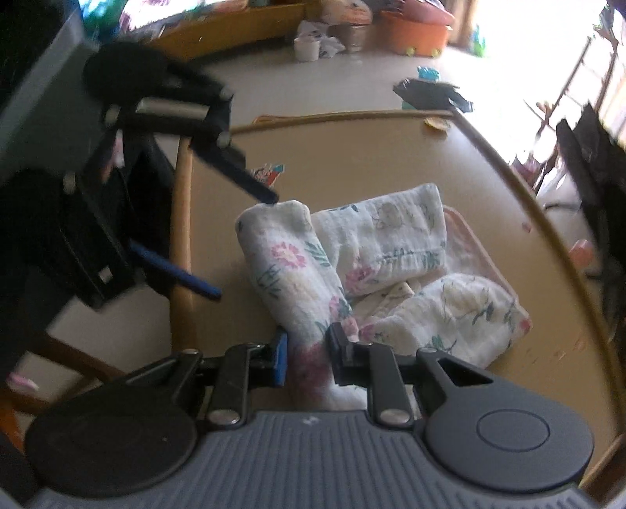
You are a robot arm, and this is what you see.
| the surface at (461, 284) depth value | 186 millimeters. |
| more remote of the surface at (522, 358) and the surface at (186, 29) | The surface at (186, 29). |
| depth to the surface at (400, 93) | 825 millimeters. |
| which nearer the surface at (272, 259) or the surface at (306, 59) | The surface at (272, 259). |
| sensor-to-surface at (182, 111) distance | 130 millimeters. |
